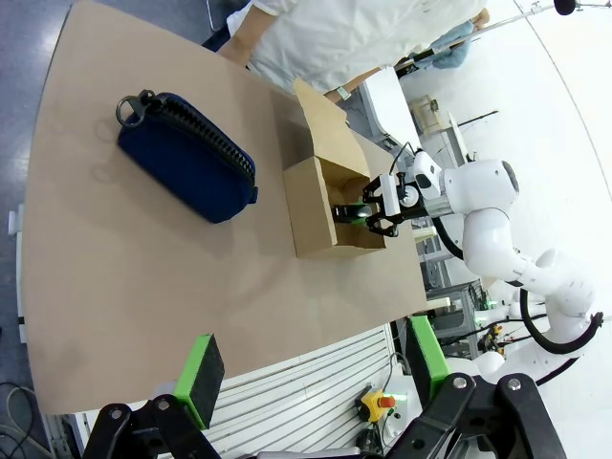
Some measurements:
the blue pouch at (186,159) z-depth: 17 inches
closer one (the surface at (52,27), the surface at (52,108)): the surface at (52,108)
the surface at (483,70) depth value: 149 inches
